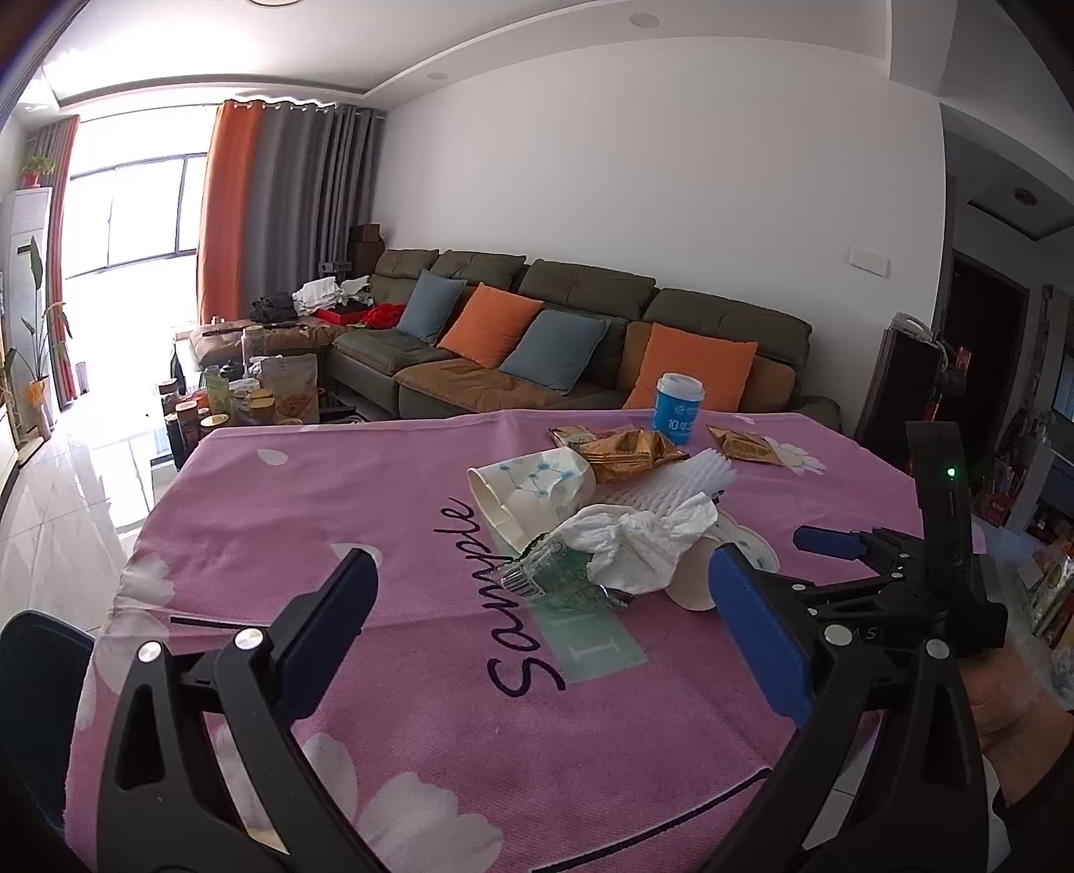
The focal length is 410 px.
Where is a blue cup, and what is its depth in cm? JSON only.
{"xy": [680, 395], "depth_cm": 47.1}
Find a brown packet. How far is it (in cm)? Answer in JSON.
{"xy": [621, 456], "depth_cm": 31.1}
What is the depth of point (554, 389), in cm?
164.9
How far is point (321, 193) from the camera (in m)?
2.84
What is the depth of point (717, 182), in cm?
153.5
